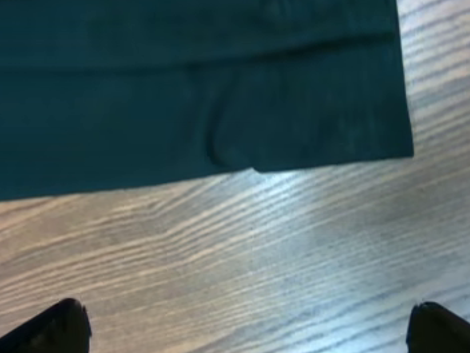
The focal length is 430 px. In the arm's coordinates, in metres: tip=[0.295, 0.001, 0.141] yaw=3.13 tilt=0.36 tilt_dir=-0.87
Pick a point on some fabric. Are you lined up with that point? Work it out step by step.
Fabric: at (62, 59)
Going straight down, the gripper lands at: (313, 187)
Gap right in the picture ≈ -0.157 m
Gap up in the picture ≈ 0.071 m
Picture right, in the arm's axes = (cos(yaw), sin(yaw)) = (cos(3.13), sin(3.13)) = (-1.000, 0.012)
Picture up, in the arm's axes = (-sin(yaw), cos(yaw)) = (-0.012, -1.000)
Move = gap right × picture right + gap up × picture up = -0.157 × (-1.000, 0.012) + 0.071 × (-0.012, -1.000) = (0.156, -0.073) m
Target = tip + move = (0.295, 0.001) + (0.156, -0.073) = (0.451, -0.072) m
Distance to move = √(0.156² + (-0.073)²) = 0.172 m
Lined up (within 0.02 m)? 0.172 ≥ 0.02, so no
